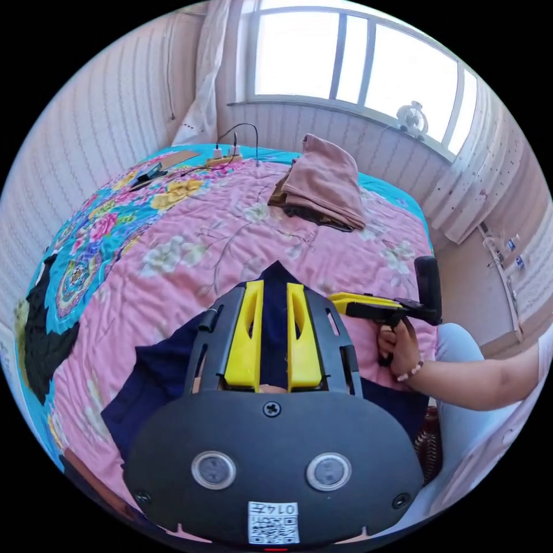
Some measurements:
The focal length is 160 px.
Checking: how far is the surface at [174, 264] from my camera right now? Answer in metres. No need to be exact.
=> 0.32 metres.
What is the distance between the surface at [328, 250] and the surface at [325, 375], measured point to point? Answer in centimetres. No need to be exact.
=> 36 centimetres.
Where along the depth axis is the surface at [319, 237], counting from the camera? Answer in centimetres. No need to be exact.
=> 40 centimetres.
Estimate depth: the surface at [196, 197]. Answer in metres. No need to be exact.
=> 0.49 metres.
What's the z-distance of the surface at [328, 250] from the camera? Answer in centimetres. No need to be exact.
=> 38 centimetres.
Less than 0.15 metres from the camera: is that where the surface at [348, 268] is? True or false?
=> False.
